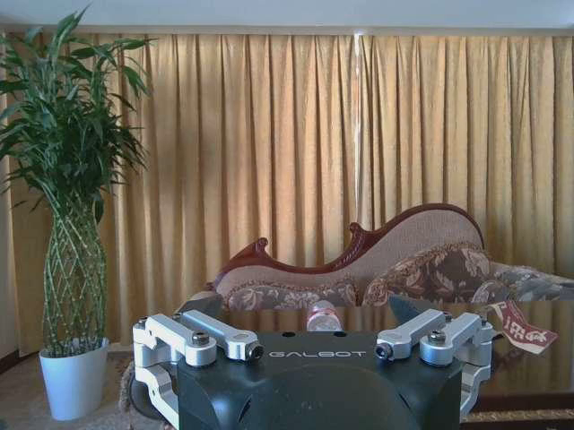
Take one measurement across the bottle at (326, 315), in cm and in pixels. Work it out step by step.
Real size: about 6.0 cm
Endpoints: (308, 315), (336, 315)
Apparent size = 336 - 308 = 28 px
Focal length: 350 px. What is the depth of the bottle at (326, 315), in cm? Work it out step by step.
Depth = focal length * real size / apparent size = 350 * 6.0 / 28 = 75.0 cm
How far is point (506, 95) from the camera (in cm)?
274.8
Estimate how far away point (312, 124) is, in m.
2.642
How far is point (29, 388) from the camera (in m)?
2.169
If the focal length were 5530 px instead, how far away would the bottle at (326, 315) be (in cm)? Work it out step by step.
Depth = focal length * real size / apparent size = 5530 * 6.0 / 28 = 1185.0 cm
